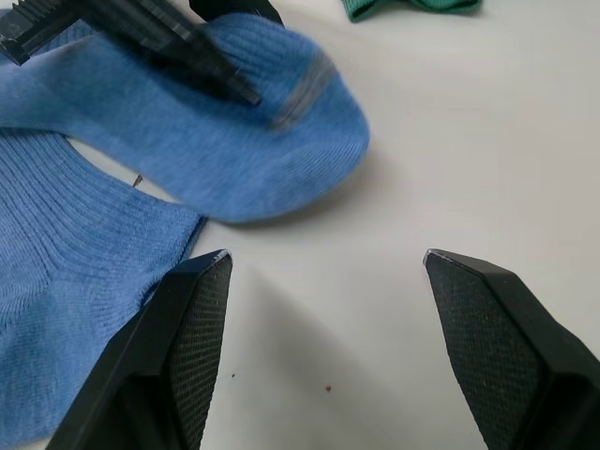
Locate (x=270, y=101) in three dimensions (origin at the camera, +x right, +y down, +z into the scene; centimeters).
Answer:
(-1.1, -4.5, 13.7)

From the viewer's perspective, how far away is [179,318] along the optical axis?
0.214 ft

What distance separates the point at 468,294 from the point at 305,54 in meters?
0.10

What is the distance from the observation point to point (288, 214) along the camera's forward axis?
13.4 cm

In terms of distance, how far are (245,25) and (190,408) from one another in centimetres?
12.2

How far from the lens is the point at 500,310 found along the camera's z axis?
0.220 ft

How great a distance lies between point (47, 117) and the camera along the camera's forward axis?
160mm

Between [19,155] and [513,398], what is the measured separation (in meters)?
0.19

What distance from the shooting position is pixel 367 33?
0.586ft

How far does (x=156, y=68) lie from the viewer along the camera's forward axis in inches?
5.85

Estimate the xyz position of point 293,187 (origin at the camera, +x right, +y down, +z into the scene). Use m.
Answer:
(-0.002, -0.012, 0.125)

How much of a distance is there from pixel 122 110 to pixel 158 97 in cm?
1.8

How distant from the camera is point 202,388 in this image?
0.07m

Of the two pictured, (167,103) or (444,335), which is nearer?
(444,335)

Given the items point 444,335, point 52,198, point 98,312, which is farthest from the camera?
point 52,198

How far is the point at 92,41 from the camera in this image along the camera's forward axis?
6.01 inches

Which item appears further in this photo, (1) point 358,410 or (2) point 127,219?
(2) point 127,219

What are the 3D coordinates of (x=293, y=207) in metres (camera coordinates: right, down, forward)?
(-0.002, -0.005, 0.126)

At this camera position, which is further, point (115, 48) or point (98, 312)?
point (115, 48)

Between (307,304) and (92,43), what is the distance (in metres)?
0.14

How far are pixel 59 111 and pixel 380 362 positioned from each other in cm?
16.6

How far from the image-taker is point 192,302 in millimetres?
70

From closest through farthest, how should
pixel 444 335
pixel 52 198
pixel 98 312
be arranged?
pixel 444 335, pixel 98 312, pixel 52 198
